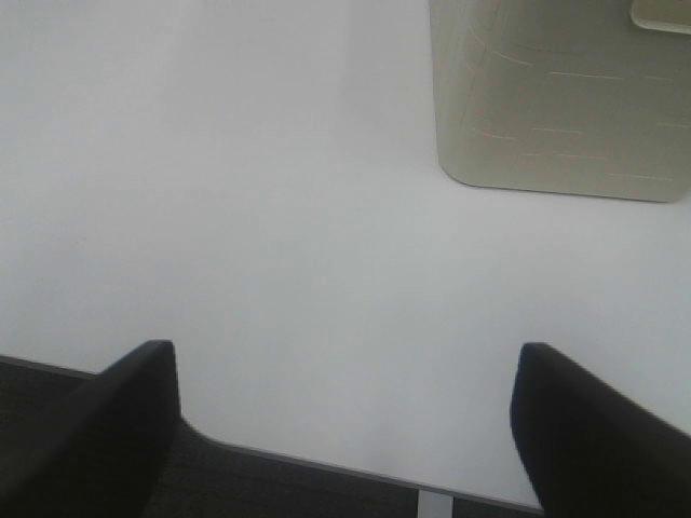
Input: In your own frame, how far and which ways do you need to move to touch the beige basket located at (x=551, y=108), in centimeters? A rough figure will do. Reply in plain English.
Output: The three-part move needed to put the fingertips on the beige basket located at (x=551, y=108) is 15 centimeters to the right, 2 centimeters up and 28 centimeters forward.
